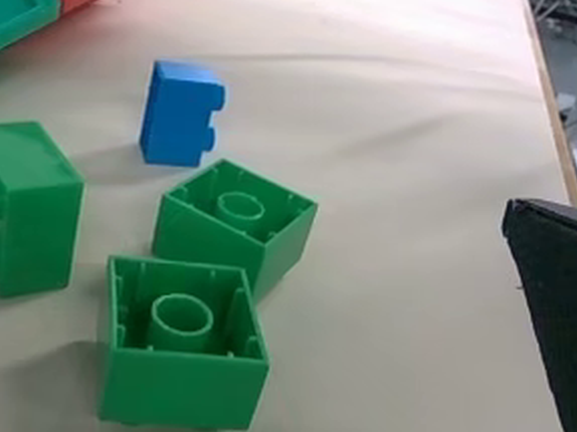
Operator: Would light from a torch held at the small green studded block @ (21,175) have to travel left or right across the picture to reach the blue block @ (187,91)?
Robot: right
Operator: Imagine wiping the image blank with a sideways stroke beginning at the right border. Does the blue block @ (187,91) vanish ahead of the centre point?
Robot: no
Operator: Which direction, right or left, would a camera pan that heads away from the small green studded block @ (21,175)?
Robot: right
